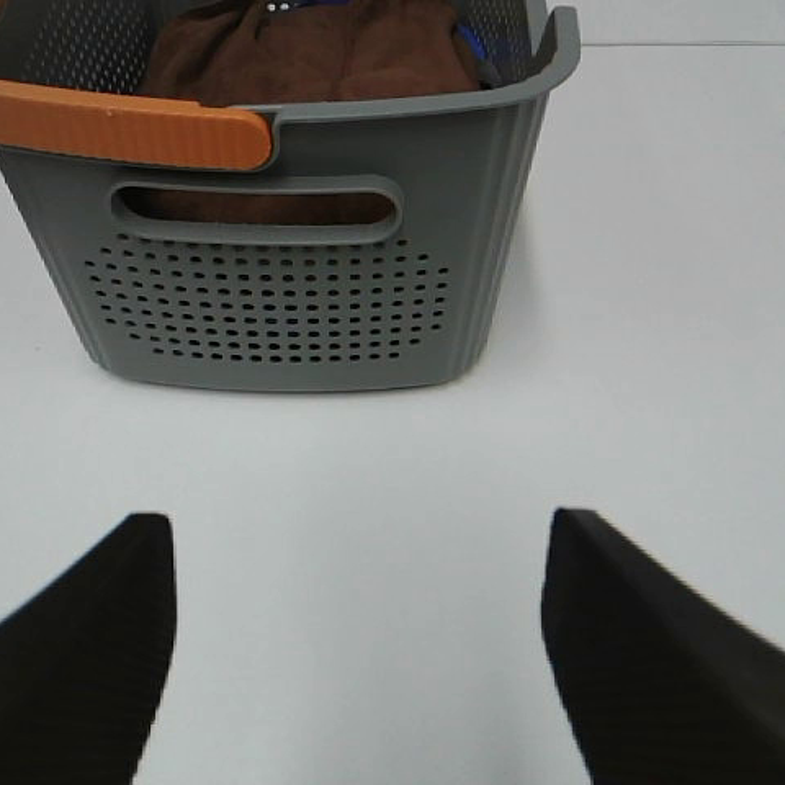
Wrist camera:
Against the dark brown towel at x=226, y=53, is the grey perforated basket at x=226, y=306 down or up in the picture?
Down

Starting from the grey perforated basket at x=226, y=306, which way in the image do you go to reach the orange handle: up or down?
Up

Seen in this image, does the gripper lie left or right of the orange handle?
Right

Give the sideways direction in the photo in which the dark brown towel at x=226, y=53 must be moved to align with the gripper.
Right

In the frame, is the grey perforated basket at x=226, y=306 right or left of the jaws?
Left

